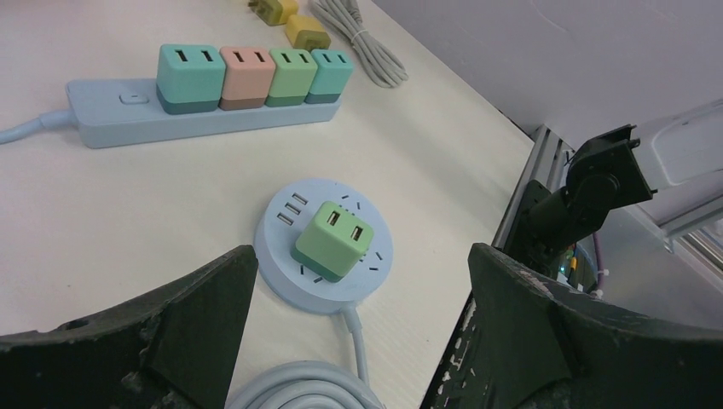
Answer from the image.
Input: Suppose the camera sits at the origin with axes x right, y forward, z up. Where, in cm, is the socket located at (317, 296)?
Output: (-3.4, 25.3, -6.2)
Input: What is the position of the green plug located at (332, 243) in cm, measured from the camera along the axes x right, y forward, z up?
Output: (-2.2, 23.2, -2.4)
